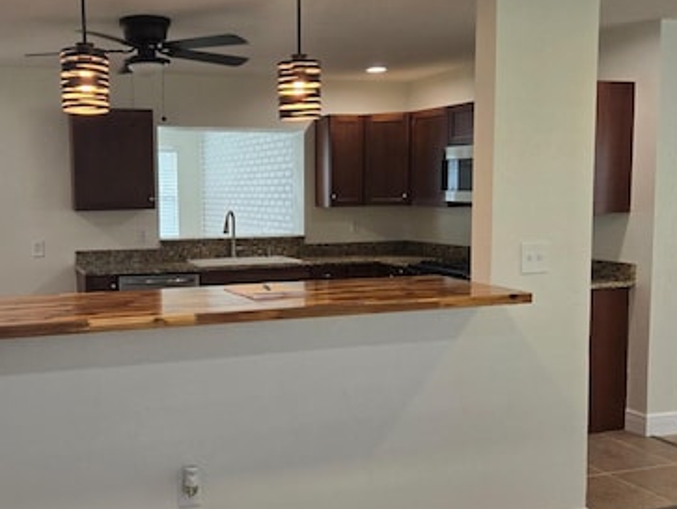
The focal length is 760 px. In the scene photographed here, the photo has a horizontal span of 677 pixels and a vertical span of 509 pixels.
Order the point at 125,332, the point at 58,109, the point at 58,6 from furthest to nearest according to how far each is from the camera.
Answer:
the point at 58,109, the point at 58,6, the point at 125,332

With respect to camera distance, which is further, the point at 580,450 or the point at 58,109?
the point at 58,109

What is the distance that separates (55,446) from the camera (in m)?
2.44

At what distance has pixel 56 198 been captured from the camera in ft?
18.5

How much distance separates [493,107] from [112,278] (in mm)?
3279

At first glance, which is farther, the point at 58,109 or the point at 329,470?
the point at 58,109

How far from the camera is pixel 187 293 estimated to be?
9.50ft

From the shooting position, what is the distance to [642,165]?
4.79m

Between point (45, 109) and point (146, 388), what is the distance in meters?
3.72

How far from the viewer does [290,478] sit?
9.22 ft

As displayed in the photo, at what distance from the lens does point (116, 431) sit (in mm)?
2525

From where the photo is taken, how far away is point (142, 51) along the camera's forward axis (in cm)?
404

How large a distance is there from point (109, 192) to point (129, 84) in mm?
882

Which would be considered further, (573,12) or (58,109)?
(58,109)

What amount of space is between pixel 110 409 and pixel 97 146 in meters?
3.38

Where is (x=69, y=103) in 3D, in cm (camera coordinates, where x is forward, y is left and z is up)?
(271, 99, 56)

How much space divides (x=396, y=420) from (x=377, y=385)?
17 cm

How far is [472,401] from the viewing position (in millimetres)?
3121

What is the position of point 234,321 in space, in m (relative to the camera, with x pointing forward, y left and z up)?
(2.45, 0.34, -0.22)

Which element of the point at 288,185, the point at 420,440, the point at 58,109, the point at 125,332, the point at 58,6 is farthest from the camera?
the point at 288,185

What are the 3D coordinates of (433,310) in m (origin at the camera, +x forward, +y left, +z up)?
(2.94, -0.35, -0.21)

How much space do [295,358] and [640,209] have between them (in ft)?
9.50

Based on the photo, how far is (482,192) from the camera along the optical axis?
3.20 meters
